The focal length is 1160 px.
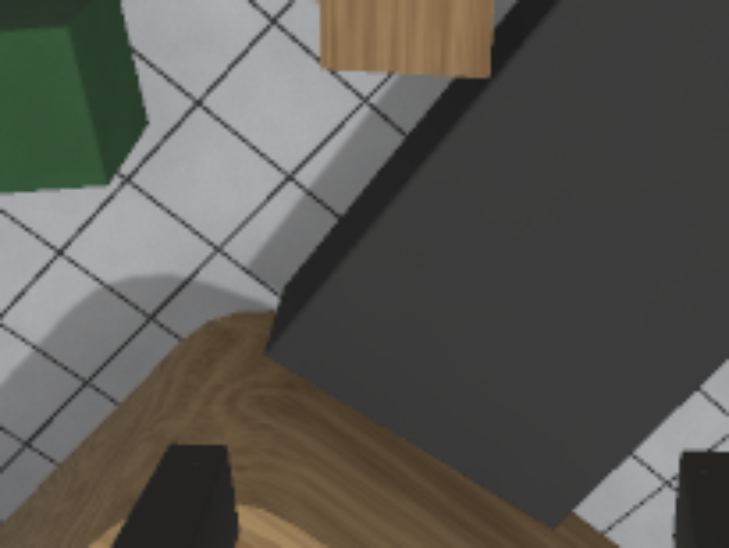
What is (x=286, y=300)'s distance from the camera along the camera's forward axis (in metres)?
0.35

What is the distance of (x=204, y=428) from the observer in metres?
0.32

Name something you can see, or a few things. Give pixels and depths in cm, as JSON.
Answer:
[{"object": "block", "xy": [23, 87], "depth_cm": 29.4}, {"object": "box", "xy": [666, 137], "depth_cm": 28.8}]

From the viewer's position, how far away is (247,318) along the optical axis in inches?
14.42

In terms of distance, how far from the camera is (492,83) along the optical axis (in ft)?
0.94

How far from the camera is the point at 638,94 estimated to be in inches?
11.15
